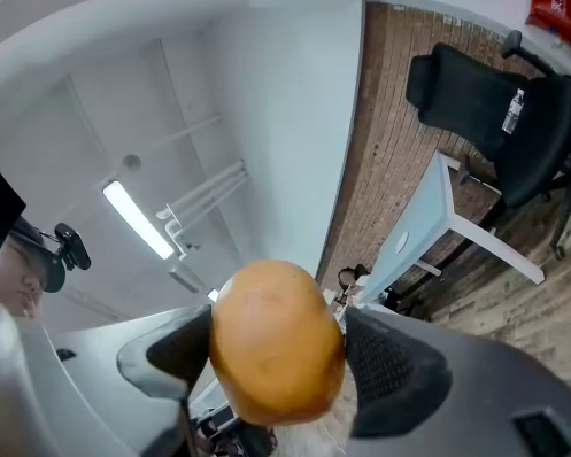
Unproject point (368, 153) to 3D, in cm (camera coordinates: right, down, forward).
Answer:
(73.5, -65.9, 138.5)

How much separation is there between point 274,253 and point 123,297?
2.93m

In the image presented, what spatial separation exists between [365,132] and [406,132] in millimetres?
325

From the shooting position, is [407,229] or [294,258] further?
[294,258]

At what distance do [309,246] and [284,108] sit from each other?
6.319 ft

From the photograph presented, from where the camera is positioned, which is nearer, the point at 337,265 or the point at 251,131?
the point at 251,131

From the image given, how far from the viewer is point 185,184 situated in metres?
2.17

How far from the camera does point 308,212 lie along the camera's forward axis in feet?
7.19

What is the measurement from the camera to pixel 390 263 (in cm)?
115.1

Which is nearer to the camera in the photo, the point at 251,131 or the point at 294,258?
the point at 251,131

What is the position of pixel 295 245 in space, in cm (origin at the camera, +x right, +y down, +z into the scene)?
(17.5, 28.2, 291.6)

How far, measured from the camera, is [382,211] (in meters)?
1.69

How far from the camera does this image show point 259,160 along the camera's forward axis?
6.780 ft

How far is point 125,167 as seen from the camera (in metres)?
1.18

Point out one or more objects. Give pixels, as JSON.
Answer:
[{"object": "orange food", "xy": [274, 340]}]

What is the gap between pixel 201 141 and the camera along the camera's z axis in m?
1.92

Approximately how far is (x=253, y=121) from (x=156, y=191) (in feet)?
4.89

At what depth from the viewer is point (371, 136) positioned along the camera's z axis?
1.26 meters
